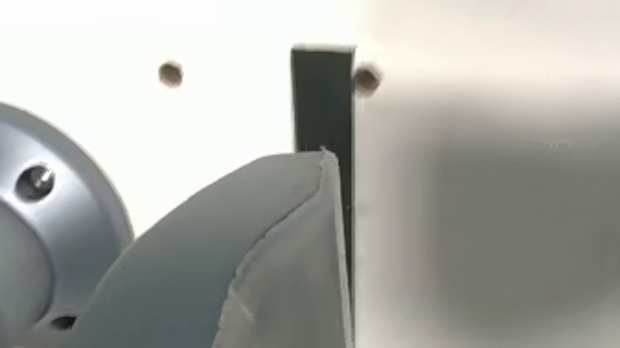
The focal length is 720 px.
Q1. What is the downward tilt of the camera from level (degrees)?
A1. 61

